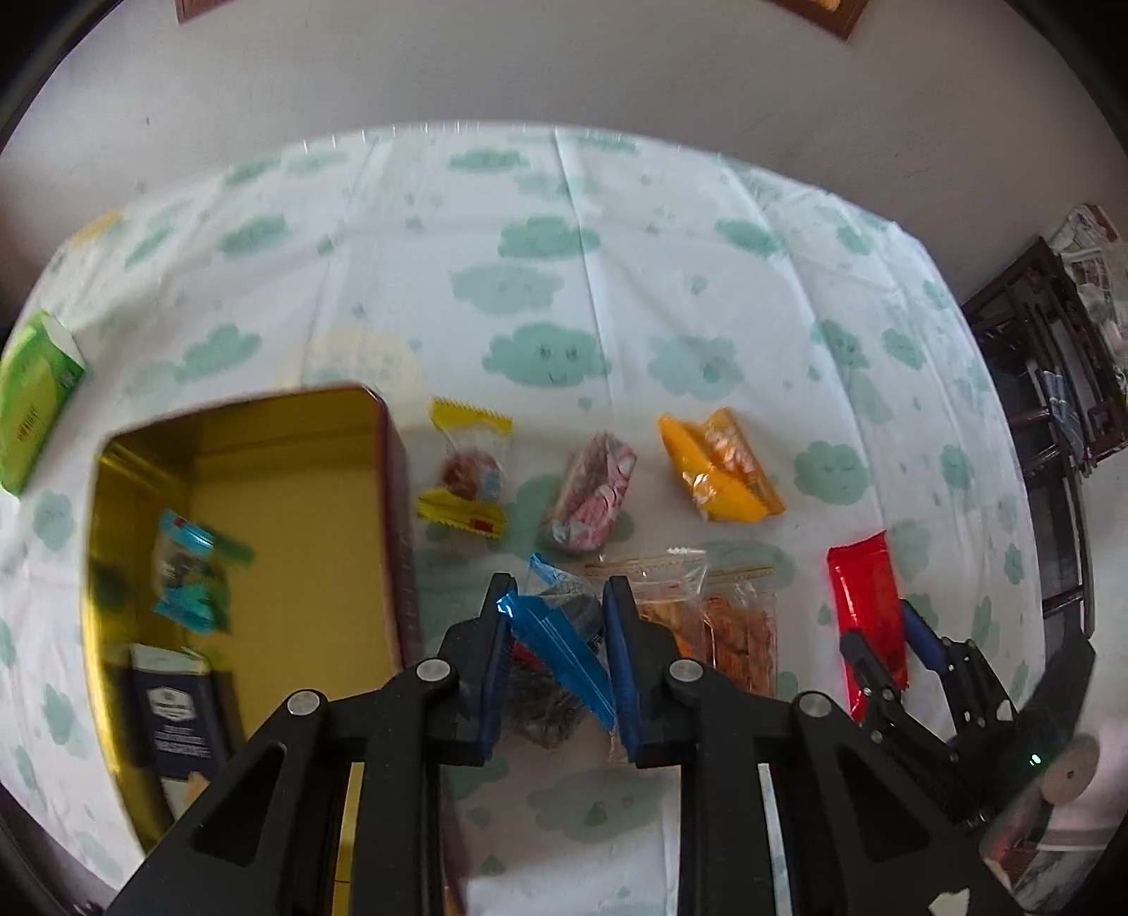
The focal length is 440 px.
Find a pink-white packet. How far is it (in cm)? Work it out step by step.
Position in the image: (593, 486)
Edges: (570, 553), (613, 436)
Size in the image = sqrt((613 - 570)^2 + (553 - 436)^2) = 125 px
Actual size ≈ 5.4 cm
Depth = focal length * actual size / size in the image = 440 * 5.4 / 125 = 19.0 cm
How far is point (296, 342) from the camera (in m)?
0.215
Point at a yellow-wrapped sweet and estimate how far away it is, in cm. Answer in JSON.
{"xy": [469, 472], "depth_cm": 18.3}
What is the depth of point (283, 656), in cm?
16.4
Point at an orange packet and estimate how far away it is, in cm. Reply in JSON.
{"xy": [720, 465], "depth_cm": 19.2}
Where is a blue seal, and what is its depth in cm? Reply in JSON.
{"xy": [558, 652], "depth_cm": 10.4}
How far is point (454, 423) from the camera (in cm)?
19.6
